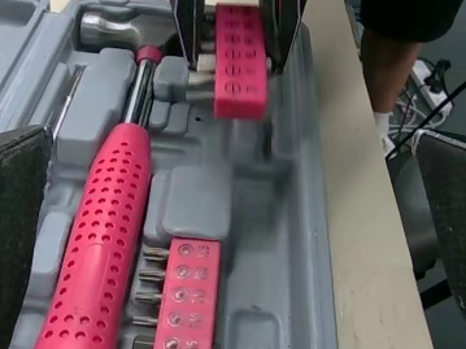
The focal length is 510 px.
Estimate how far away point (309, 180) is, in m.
0.18
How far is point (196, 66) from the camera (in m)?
0.18
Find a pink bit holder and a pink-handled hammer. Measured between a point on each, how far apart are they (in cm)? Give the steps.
Pink bit holder: at (188, 312), depth: about 14.9 cm
Pink-handled hammer: at (98, 265), depth: about 15.7 cm
Offset across the image: about 3.1 cm
Depth offset = 15.7 - 14.9 = 0.8 cm
Distance = sqrt(offset across the image^2 + depth offset^2) = sqrt(3.1^2 + 0.8^2) = 3.2 cm
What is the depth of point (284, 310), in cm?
16.5
